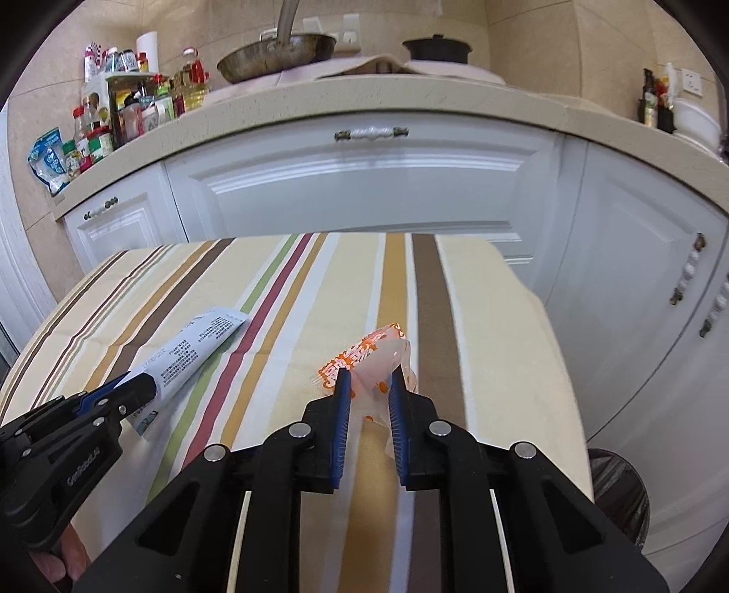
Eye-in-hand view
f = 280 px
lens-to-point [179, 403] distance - 0.163 meters
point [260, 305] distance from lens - 0.247 meters
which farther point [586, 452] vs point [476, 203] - Point [476, 203]
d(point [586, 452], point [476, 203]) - 0.491 meters
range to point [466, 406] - 0.157 meters
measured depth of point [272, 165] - 0.419 meters
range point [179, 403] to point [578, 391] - 0.718 meters
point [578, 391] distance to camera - 0.492 meters
